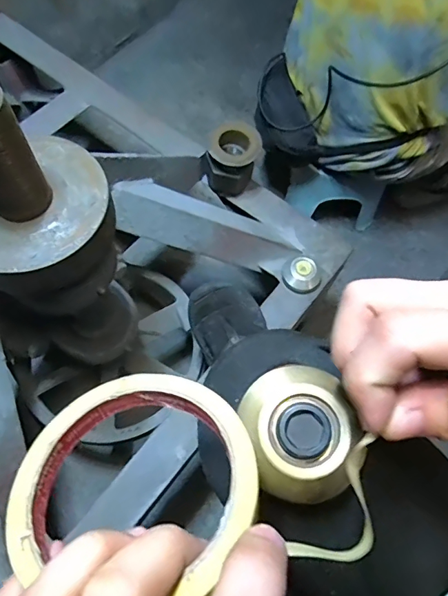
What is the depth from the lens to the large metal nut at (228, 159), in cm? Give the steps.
Opposite edges: (246, 122), (216, 194)
Actual span across the line of sight ≈ 13.2 cm
Span in the image = √((246 − 216)² + (194 − 122)²) = 78 px
Focal length ≈ 450 px
Distance from the camera = focal length × actual span / span in the image = 450 × 13.2 / 78 = 76.2 cm
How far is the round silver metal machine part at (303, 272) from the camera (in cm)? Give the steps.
Opposite edges: (281, 275), (320, 275)
Actual span across the line of sight ≈ 6.3 cm
Span in the image = 320 − 281 = 39 px
Distance from the camera = focal length × actual span / span in the image = 450 × 6.3 / 39 = 72.7 cm
